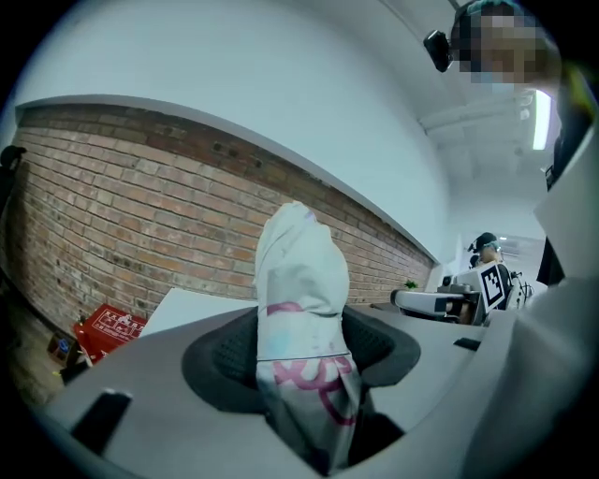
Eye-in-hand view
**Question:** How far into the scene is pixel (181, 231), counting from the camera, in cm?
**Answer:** Pixel (181, 231) appears at a camera distance of 45.8 centimetres.

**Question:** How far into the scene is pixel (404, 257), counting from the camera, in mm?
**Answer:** Along the camera's viewing axis, pixel (404, 257) is 1303 millimetres out.

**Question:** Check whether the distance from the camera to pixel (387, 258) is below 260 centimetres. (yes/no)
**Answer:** Yes.

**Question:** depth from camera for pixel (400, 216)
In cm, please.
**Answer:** The range from the camera to pixel (400, 216) is 89.3 centimetres.

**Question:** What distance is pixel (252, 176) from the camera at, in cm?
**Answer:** The depth of pixel (252, 176) is 55.9 centimetres.

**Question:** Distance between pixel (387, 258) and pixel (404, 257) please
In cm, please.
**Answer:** The distance from pixel (387, 258) to pixel (404, 257) is 40.1 centimetres.

